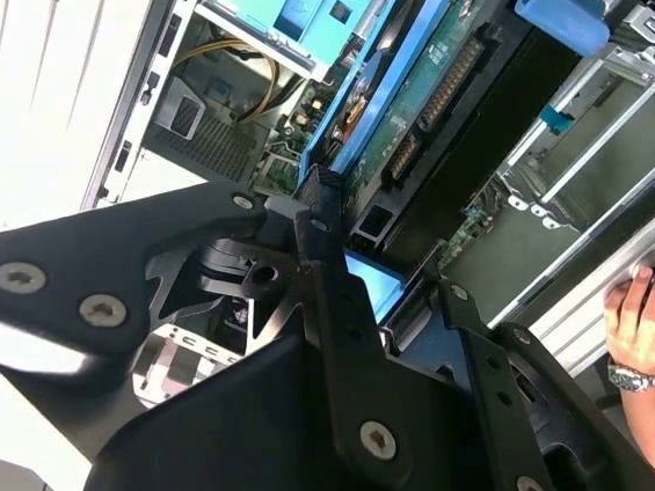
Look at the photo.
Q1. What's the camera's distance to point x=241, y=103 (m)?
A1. about 0.455 m

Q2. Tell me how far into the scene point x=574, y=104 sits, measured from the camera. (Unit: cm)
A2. about 44.5 cm

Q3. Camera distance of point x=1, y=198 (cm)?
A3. about 54.2 cm

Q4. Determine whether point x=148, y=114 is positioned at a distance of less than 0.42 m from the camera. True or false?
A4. true

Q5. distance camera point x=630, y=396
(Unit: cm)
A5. about 64.7 cm

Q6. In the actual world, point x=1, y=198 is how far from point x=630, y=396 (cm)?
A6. about 86.8 cm

